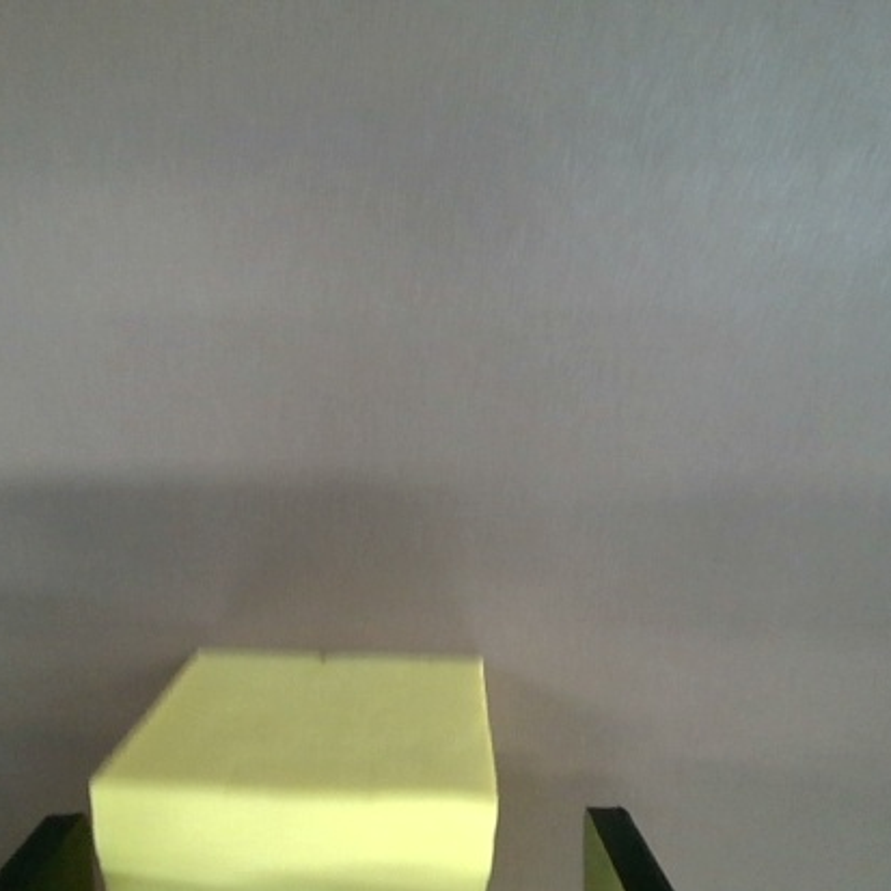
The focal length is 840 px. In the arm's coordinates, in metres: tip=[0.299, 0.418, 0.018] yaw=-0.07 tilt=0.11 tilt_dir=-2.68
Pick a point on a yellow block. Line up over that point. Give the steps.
Yellow block: pixel (305, 829)
Spot straight below the gripper: (338, 825)
Error right in the picture ~ 0.002 m
Error up in the picture ~ 0.024 m
Picture right, in the arm's axes = (cos(yaw), sin(yaw)) = (cos(-0.07), sin(-0.07)) = (0.998, -0.070)
Picture up, in the arm's axes = (-sin(yaw), cos(yaw)) = (0.070, 0.998)
Move = error right * picture right + error up * picture up = 0.002 * (0.998, -0.070) + 0.024 * (0.070, 0.998) = (0.004, 0.024) m
Goal = tip + move = (0.299, 0.418) + (0.004, 0.024) = (0.303, 0.442) m
Length of the move = sqrt(0.004**2 + 0.024**2) = 0.024 m
Lined up to begin with (within 0.02 m)? 0.024 >= 0.02, so no
